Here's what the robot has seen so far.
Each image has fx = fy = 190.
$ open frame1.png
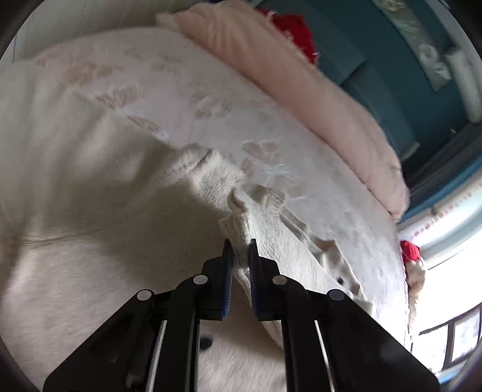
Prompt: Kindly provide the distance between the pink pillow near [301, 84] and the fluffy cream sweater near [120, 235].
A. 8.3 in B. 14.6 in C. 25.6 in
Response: C

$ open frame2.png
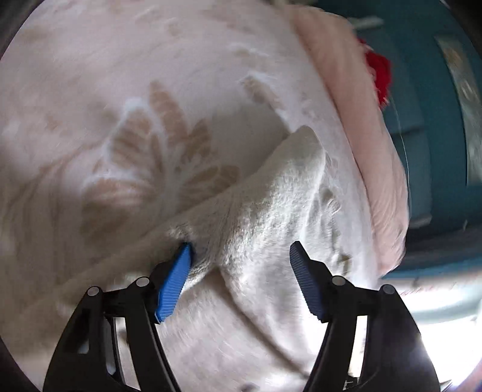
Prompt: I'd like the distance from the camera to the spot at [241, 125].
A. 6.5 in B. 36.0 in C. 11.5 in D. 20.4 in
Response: A

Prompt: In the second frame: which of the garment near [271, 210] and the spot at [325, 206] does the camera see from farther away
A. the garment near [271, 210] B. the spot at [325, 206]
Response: B

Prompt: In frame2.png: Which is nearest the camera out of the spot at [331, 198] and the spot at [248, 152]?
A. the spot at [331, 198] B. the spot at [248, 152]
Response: B

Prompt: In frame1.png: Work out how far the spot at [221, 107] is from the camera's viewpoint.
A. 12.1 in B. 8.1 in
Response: A

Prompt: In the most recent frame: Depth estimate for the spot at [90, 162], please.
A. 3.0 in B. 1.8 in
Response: A

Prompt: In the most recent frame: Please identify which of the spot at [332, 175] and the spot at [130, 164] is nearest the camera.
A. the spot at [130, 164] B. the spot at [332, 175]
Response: A

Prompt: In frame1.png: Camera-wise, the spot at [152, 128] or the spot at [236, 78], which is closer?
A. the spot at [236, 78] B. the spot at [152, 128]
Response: B

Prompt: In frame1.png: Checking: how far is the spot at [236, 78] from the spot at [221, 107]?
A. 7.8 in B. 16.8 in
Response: A

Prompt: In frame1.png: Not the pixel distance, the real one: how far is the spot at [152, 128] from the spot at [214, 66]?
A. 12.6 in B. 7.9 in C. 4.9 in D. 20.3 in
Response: A

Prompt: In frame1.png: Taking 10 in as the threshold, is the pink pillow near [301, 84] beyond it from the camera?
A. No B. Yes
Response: B

